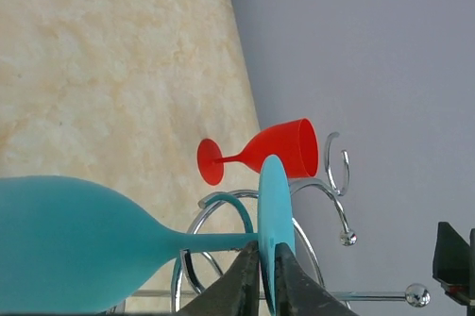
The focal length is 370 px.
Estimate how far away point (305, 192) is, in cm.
85.6
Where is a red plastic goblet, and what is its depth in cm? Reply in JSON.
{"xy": [291, 141], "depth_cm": 49.3}
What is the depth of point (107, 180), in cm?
39.6
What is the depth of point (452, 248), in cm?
50.5
